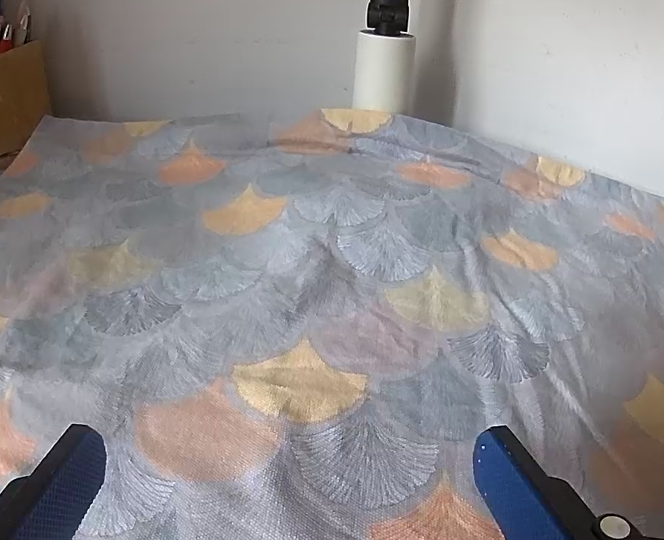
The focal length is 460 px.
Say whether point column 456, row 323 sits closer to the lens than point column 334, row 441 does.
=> No
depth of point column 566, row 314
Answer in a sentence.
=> The range from the camera to point column 566, row 314 is 239 mm.
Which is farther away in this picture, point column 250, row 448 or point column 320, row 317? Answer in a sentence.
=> Depth comparison of point column 250, row 448 and point column 320, row 317: the farther is point column 320, row 317.
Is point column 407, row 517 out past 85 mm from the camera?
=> Yes
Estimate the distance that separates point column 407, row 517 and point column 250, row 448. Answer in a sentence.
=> The vector from point column 407, row 517 to point column 250, row 448 has a length of 63 mm.
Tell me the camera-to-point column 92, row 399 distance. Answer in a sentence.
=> Relative to the camera, point column 92, row 399 sits at a depth of 167 mm.
